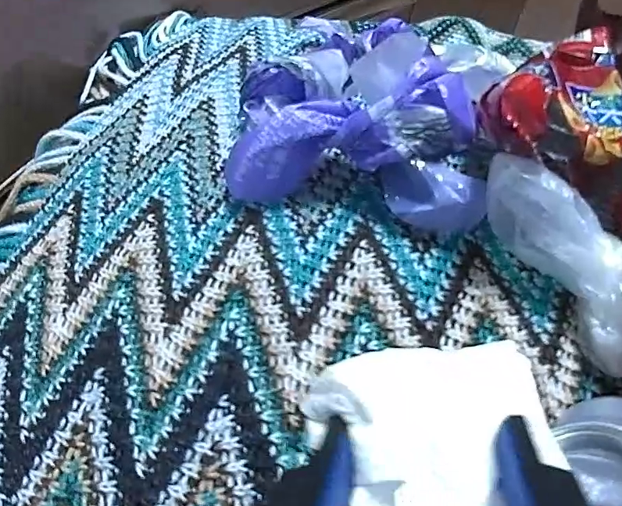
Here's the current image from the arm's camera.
Q: How far back is point (x=206, y=131) relative to the purple plastic bag at (x=350, y=120), as seen by the camera, in m? Digits only.
A: 0.052
Q: What's the distance between the zigzag knitted cloth at (x=122, y=285) and the purple plastic bag at (x=350, y=120), in m? Digits only.
A: 0.095
Q: The crumpled white tissue at (x=435, y=433) or point (x=212, y=14), which one's closer?
A: crumpled white tissue at (x=435, y=433)
Q: Distance from point (x=456, y=98) to the crumpled white tissue at (x=435, y=433), in m? Digits only.
A: 0.109
Q: what is distance of the zigzag knitted cloth at (x=122, y=285) to the camera
Report lengths in m. Digits only.
A: 0.156
Q: I need to know which is nearer the camera, point (x=523, y=151) or point (x=456, y=98).
A: point (x=523, y=151)
